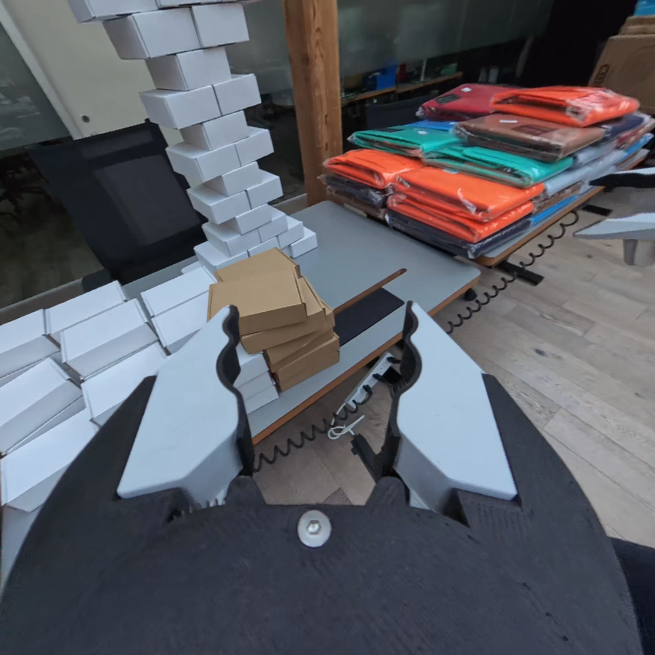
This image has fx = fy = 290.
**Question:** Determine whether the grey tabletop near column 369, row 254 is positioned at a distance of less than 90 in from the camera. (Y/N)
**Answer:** Y

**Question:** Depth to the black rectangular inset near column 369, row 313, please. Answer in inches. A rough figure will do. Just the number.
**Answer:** 31

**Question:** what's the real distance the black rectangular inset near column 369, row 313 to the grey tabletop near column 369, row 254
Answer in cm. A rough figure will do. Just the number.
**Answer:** 29

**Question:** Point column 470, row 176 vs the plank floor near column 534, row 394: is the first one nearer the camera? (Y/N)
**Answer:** Y

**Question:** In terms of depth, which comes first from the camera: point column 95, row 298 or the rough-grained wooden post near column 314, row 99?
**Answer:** point column 95, row 298

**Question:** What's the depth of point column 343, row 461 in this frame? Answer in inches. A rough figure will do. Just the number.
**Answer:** 48

